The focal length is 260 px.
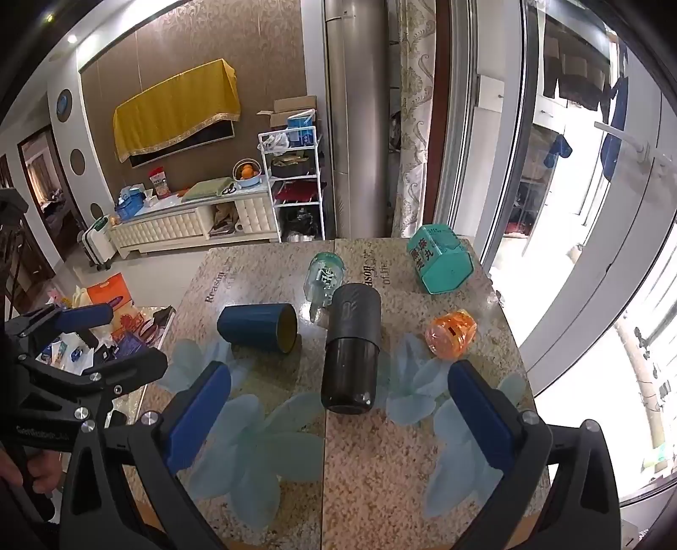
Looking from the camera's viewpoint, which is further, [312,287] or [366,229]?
[366,229]

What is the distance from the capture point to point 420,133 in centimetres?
110.4

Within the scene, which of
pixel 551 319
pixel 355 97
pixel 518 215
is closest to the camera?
pixel 551 319

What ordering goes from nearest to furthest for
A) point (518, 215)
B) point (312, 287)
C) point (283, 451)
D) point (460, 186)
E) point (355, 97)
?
point (283, 451), point (312, 287), point (355, 97), point (460, 186), point (518, 215)

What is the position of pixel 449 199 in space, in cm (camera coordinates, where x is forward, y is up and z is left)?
(140.8, 52.7, -65.3)

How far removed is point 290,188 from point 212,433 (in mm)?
1634

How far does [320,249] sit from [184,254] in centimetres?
181.9

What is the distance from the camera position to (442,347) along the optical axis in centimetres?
34.9

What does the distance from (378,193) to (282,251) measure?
112.5 centimetres

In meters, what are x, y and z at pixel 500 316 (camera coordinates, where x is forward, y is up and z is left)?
(0.413, -0.055, -0.295)

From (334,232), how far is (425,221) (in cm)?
63.3

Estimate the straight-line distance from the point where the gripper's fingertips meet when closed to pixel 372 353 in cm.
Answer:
20.2

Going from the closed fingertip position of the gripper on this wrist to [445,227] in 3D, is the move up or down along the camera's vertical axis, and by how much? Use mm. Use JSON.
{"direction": "up", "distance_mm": 145}

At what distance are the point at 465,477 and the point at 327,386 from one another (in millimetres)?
225

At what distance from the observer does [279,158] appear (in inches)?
54.00

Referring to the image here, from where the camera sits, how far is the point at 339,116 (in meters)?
1.182

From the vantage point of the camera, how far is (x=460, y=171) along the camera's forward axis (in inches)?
50.16

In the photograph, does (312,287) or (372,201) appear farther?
(372,201)

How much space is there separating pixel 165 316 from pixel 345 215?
1.206 metres

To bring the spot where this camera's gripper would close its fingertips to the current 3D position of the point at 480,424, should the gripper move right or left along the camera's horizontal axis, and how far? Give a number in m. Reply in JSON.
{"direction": "right", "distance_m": 0.052}

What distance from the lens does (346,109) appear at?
3.708ft

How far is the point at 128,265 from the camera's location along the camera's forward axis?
1851mm

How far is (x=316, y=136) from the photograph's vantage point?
1.374 metres

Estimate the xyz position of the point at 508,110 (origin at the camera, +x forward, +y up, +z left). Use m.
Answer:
(0.580, 0.594, -0.564)

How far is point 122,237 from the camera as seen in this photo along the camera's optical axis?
1766mm

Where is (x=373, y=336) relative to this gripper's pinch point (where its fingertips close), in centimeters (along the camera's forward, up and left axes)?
(20.6, -2.8, -4.2)

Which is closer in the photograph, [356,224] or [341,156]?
[341,156]
